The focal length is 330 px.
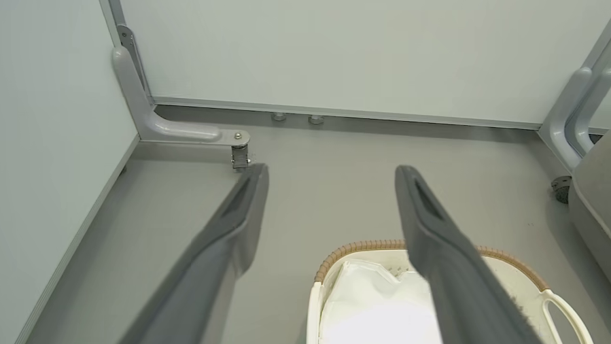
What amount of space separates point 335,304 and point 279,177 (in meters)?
0.33

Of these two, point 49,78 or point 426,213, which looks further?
point 49,78

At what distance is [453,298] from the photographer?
0.220ft

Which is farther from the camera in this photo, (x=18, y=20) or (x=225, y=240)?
(x=18, y=20)

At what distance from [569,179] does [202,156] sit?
31.68 inches

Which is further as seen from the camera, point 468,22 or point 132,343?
point 468,22

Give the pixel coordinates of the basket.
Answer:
[565,325]

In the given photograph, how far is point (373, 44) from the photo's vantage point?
648 millimetres

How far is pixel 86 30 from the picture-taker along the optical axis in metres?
0.47

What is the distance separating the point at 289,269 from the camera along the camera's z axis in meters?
0.57

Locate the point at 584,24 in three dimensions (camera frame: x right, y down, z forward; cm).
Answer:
(55.8, -29.6, 60.7)

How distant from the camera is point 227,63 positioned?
68.4 centimetres

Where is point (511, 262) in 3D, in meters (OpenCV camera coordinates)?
(0.271, 0.119, 0.424)

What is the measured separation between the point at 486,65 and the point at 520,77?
0.09 meters

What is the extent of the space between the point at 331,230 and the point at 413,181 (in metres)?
0.54

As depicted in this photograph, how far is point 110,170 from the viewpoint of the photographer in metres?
0.57

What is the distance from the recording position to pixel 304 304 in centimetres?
52.6

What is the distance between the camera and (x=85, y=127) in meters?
0.49
